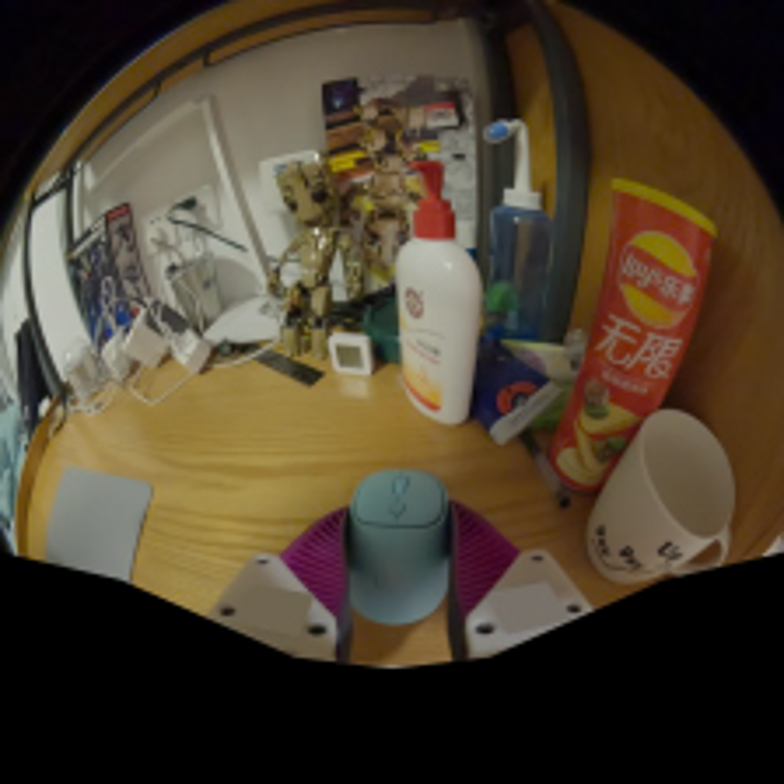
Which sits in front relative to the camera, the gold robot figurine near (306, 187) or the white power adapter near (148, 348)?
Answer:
The gold robot figurine, it seems.
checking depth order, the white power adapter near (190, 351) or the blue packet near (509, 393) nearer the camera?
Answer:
The blue packet, it seems.
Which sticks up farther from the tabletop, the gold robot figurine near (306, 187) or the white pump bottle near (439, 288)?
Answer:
It's the gold robot figurine.
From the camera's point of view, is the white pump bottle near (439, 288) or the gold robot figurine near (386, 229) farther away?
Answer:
The gold robot figurine is further away.
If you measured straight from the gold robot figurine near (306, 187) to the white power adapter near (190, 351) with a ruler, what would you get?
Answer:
About 247 millimetres apart.
